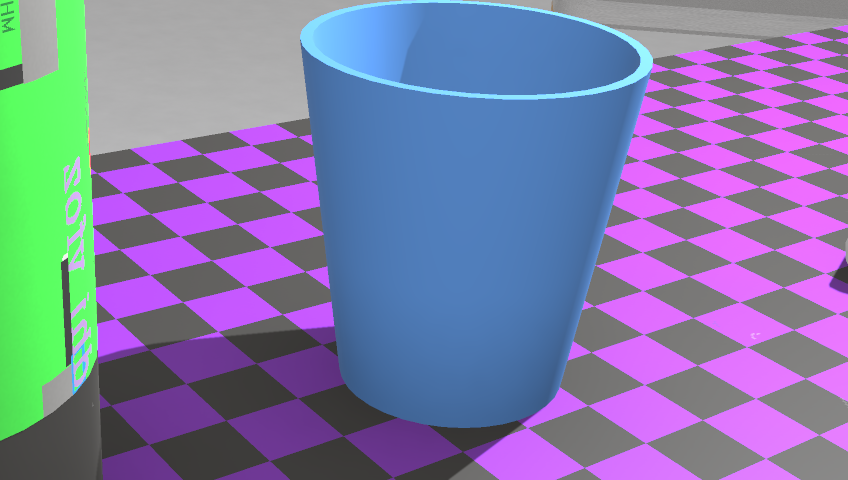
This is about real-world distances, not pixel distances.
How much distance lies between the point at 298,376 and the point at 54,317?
0.368 ft

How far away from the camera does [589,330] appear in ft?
1.290

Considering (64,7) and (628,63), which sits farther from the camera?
(628,63)

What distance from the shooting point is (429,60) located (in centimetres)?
36.9

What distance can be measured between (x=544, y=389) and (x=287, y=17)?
282.4 cm

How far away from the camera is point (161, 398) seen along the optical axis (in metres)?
0.344

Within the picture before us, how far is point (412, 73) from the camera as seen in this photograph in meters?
0.369

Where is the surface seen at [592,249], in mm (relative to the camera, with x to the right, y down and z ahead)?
(42, 2, 332)

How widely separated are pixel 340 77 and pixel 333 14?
49 mm

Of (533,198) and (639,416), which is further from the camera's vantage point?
(639,416)

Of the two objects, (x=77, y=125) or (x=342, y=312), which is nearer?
(x=77, y=125)

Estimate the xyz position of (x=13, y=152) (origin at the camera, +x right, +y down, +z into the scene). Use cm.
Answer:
(-7.1, -1.5, 23.3)

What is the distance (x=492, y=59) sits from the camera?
370mm

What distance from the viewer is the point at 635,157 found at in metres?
0.532

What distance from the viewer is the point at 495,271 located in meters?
0.315

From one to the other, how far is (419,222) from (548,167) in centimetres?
3.2

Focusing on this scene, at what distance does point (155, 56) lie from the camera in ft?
9.019
